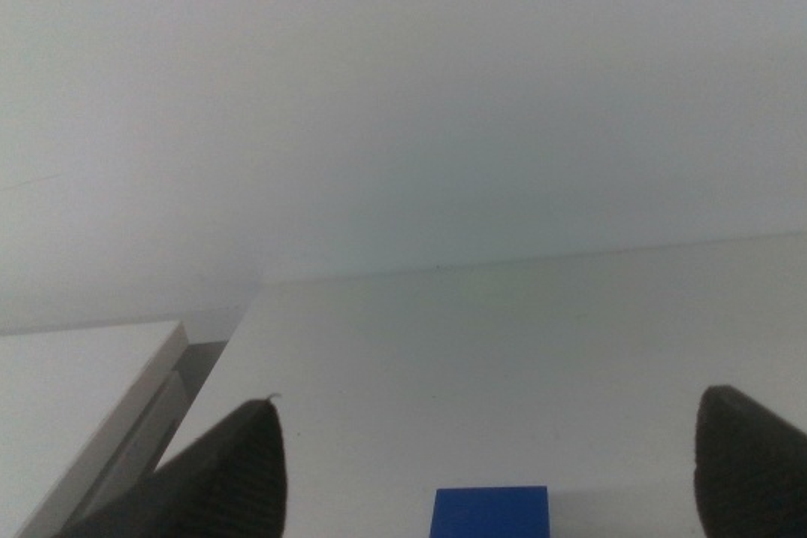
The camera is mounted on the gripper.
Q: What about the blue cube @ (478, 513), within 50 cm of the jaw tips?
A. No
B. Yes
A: B
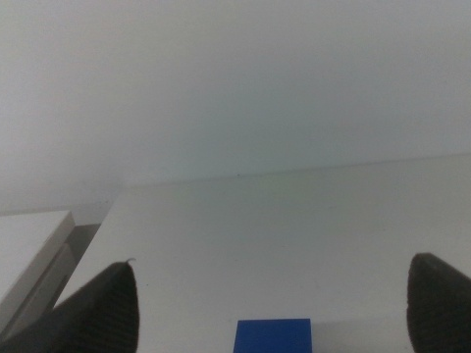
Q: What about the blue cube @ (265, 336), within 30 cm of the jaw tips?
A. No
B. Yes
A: B
